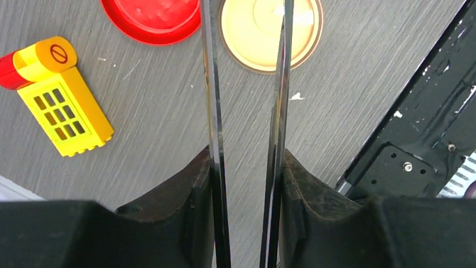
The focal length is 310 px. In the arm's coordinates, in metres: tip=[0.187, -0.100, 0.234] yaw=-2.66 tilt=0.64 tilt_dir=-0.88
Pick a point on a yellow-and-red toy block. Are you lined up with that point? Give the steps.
Yellow-and-red toy block: pixel (36, 72)
Going straight down, the gripper lands at: (276, 83)
Error right in the image: about -0.261 m
Error up in the image: about 0.016 m
Image right, in the arm's axes = (cos(yaw), sin(yaw)) = (cos(-2.66), sin(-2.66)) = (-0.886, -0.463)
Image up, in the arm's axes = (-sin(yaw), cos(yaw)) = (0.463, -0.886)
Move = error right * image right + error up * image up = -0.261 * (-0.886, -0.463) + 0.016 * (0.463, -0.886) = (0.239, 0.107) m
Goal = tip + move = (0.187, -0.100) + (0.239, 0.107) = (0.426, 0.007) m
Length of the move = sqrt(0.239^2 + 0.107^2) = 0.262 m
Lined up (within 0.02 m)? 0.262 >= 0.02, so no
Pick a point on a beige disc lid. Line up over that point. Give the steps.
Beige disc lid: pixel (251, 15)
Going straight down, the gripper lands at: (276, 83)
Error right in the image: about -0.028 m
Error up in the image: about 0.077 m
Image right, in the arm's axes = (cos(yaw), sin(yaw)) = (cos(-2.66), sin(-2.66)) = (-0.886, -0.463)
Image up, in the arm's axes = (-sin(yaw), cos(yaw)) = (0.463, -0.886)
Move = error right * image right + error up * image up = -0.028 * (-0.886, -0.463) + 0.077 * (0.463, -0.886) = (0.060, -0.055) m
Goal = tip + move = (0.187, -0.100) + (0.060, -0.055) = (0.247, -0.155) m
Length of the move = sqrt(0.060^2 + (-0.055)^2) = 0.081 m
Lined up before moving (within 0.02 m)? 0.081 >= 0.02, so no
